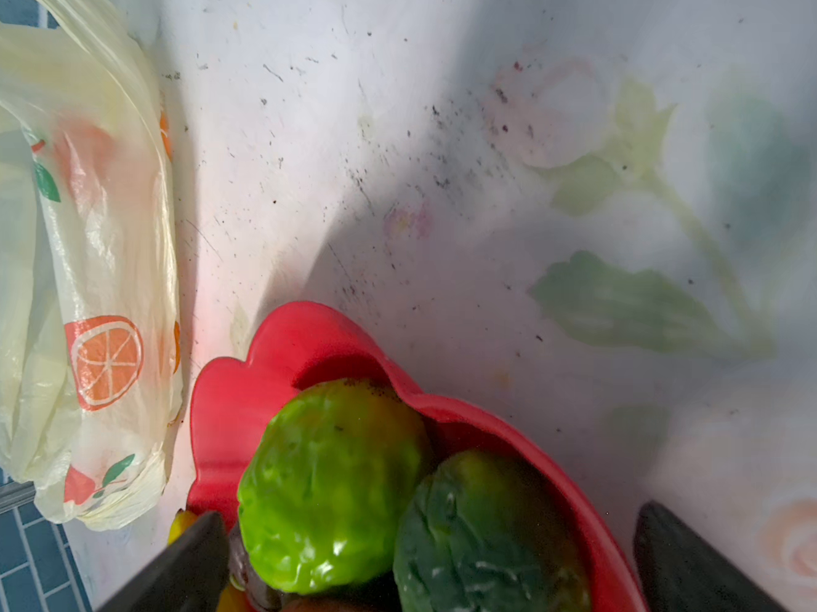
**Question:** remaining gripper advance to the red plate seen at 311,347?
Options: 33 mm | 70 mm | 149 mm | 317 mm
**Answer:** 70 mm

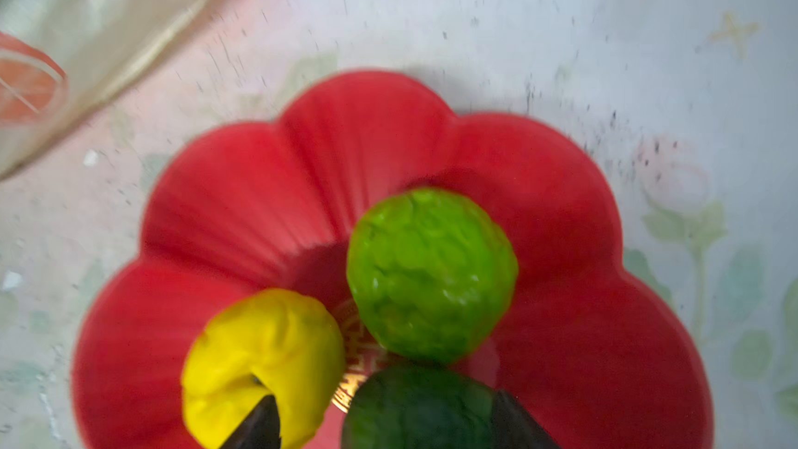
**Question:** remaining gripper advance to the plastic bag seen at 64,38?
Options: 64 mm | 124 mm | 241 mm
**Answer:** 124 mm

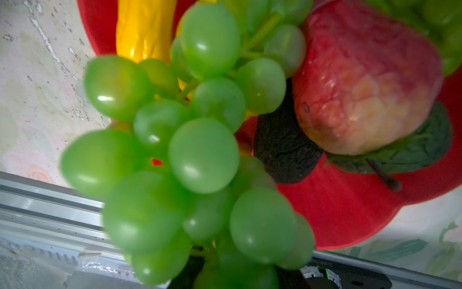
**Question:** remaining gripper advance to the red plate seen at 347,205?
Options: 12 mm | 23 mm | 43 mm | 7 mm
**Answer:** 43 mm

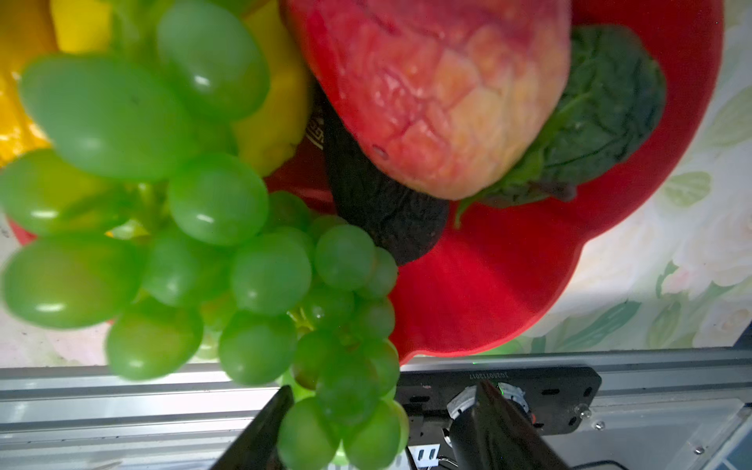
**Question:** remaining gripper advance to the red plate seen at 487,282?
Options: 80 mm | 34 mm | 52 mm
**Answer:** 52 mm

